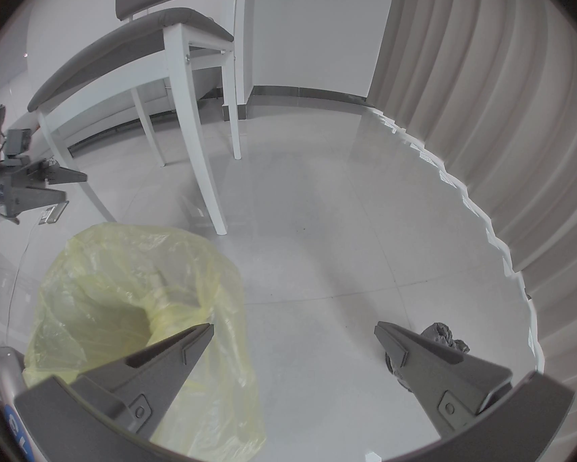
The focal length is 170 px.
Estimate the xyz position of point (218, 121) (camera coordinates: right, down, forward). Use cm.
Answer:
(-43.6, -67.9, 93.8)

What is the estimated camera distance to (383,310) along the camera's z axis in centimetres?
34.0

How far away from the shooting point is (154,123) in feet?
3.238

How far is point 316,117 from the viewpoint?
1.065 meters

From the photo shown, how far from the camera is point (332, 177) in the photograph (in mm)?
626

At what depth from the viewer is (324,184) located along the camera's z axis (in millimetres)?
597

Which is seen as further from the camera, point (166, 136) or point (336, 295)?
point (166, 136)

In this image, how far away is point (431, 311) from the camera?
33.3 centimetres

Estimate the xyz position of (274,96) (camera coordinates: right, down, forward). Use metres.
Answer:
(-0.133, -1.244, 1.387)

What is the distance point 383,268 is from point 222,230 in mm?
423

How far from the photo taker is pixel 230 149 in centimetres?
71.6

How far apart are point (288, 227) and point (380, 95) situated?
1.753 m

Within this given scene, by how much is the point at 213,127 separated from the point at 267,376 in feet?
3.686

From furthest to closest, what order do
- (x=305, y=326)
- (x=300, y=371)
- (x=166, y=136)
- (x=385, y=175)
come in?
1. (x=166, y=136)
2. (x=385, y=175)
3. (x=305, y=326)
4. (x=300, y=371)

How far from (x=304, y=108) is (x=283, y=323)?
1.437 m

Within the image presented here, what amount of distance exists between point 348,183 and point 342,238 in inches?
10.25

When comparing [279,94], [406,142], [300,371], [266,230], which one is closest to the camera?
[300,371]

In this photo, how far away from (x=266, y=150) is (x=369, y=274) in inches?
24.75

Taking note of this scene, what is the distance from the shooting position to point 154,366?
0.136 feet

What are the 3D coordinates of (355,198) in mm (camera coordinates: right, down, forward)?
(227, -112, 564)

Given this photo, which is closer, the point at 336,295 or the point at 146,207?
the point at 336,295

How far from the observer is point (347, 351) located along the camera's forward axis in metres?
0.287
